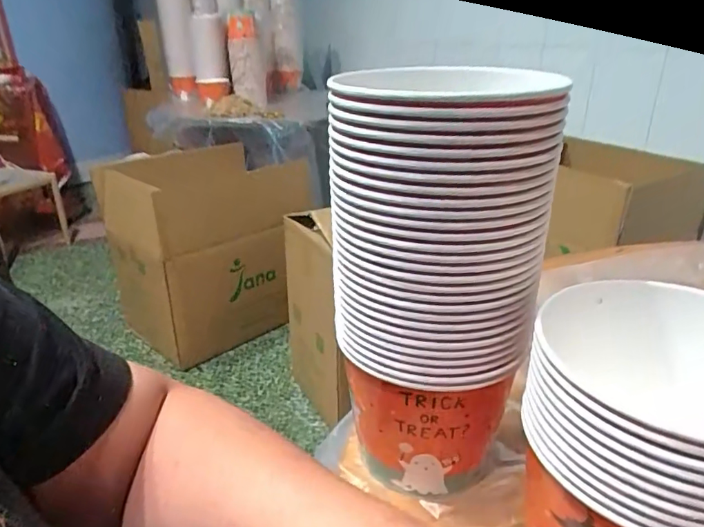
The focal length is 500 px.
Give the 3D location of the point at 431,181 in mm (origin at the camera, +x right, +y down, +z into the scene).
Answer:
(47, -48, 295)

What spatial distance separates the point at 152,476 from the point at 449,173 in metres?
0.248

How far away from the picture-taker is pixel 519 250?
329 millimetres

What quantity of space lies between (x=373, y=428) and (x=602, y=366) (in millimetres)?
191

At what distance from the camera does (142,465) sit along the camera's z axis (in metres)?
0.298

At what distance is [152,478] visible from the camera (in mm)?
292

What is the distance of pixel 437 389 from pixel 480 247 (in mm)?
116

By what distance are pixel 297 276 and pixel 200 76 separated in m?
1.179

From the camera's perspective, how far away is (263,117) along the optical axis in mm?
1950

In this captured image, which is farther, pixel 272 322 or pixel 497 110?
pixel 272 322

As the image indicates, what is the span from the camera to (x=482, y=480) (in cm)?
45.4

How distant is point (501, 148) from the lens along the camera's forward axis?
288mm

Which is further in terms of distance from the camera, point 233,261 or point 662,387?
point 233,261

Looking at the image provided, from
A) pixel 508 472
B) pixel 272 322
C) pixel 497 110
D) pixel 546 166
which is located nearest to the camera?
pixel 497 110

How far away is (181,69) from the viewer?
89.10 inches

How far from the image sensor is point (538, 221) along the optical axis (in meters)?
0.330

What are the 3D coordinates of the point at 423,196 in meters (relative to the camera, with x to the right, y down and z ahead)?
(0.044, -0.041, 0.303)

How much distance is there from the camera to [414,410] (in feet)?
1.266

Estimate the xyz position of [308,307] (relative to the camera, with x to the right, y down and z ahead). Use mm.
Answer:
(-134, 137, 1551)

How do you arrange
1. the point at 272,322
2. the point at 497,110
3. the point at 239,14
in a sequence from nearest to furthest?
the point at 497,110, the point at 239,14, the point at 272,322

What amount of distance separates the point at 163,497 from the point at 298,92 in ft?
8.099

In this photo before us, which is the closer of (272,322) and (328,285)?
(328,285)

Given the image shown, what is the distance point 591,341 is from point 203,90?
85.84 inches
